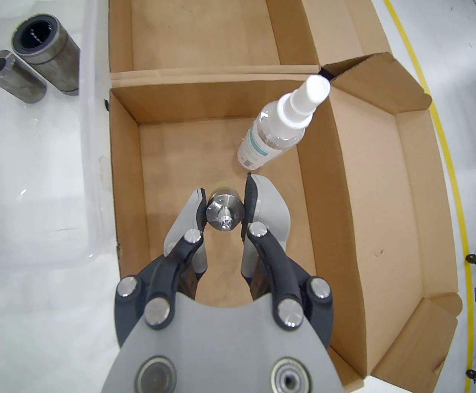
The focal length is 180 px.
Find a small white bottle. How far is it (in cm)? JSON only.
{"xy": [280, 126], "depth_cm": 12.4}
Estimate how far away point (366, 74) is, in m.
0.18
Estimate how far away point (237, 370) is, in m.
0.05
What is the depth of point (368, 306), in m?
0.17
